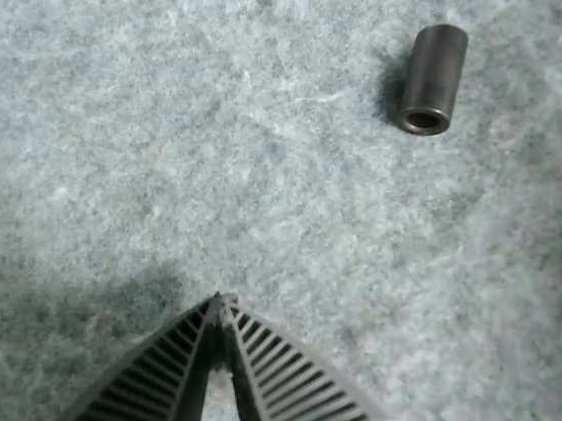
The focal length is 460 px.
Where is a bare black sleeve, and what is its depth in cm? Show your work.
Location: (430, 80)
Edges: (419, 134), (446, 25)
Size in the image = √((446 - 419)² + (134 - 25)²) = 112 px
Real size ≈ 3.7 cm
Distance = focal length · real size / size in the image = 460 · 3.7 / 112 = 15.2 cm
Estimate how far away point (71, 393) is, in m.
0.145
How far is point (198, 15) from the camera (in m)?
0.173
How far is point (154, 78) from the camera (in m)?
0.167
